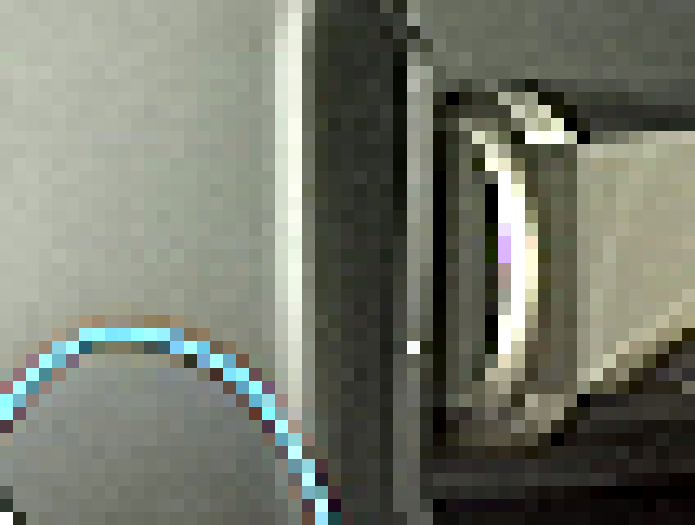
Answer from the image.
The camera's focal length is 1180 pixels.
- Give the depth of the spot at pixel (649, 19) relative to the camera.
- Approx. 525 millimetres.
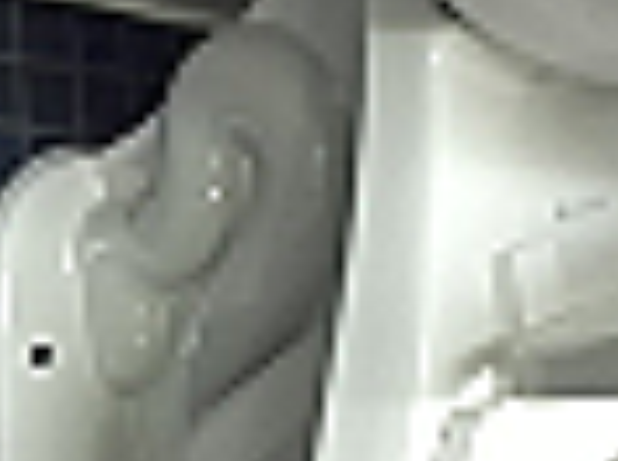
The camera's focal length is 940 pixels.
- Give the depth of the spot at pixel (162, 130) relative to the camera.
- Approx. 656 millimetres.
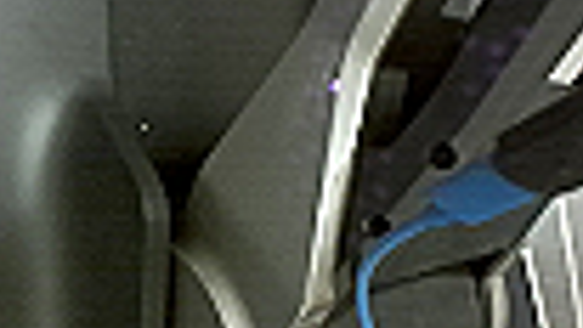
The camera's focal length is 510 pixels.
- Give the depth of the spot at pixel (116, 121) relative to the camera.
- Approx. 204 millimetres.
